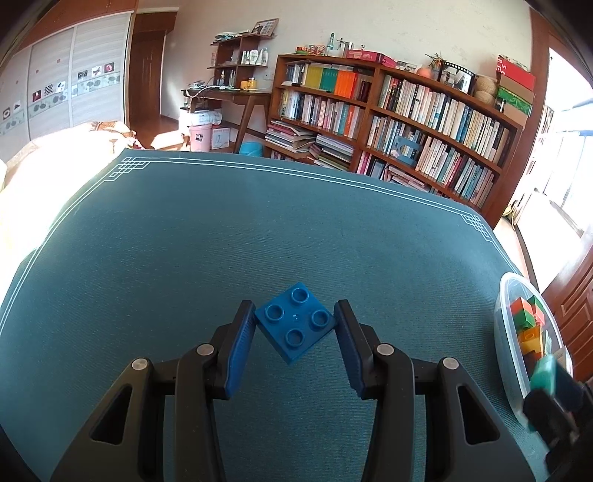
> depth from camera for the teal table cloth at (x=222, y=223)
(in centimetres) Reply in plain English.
The depth of the teal table cloth at (x=222, y=223) is 23.0 centimetres.
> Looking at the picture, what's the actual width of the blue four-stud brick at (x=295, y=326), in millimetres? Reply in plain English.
The width of the blue four-stud brick at (x=295, y=326) is 32 millimetres.
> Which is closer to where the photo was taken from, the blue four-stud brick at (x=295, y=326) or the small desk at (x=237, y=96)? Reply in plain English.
Checking the blue four-stud brick at (x=295, y=326) against the small desk at (x=237, y=96), the one with less depth is the blue four-stud brick.
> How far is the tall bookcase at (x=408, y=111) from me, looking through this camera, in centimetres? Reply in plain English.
The camera sees the tall bookcase at (x=408, y=111) at a depth of 94.9 centimetres.
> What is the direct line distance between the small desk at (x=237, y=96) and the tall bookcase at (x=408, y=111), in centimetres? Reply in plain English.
The Euclidean distance from the small desk at (x=237, y=96) to the tall bookcase at (x=408, y=111) measures 114.8 centimetres.
